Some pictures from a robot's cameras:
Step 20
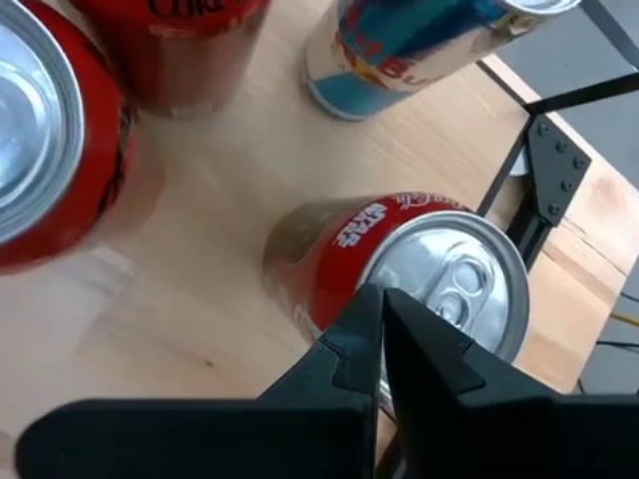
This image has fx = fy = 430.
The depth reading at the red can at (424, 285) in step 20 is 0.116 meters.
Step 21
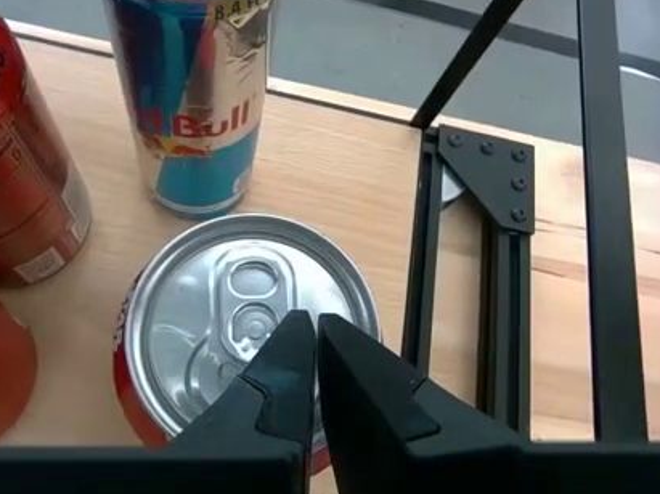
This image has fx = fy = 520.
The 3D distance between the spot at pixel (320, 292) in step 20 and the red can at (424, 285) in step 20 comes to 0.030 meters.
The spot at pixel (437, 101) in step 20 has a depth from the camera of 0.244 meters.
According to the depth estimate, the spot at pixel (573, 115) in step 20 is 1.365 meters from the camera.
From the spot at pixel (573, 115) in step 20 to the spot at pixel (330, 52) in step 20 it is 1.490 meters.
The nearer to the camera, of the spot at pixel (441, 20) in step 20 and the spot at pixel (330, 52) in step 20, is the spot at pixel (441, 20) in step 20.
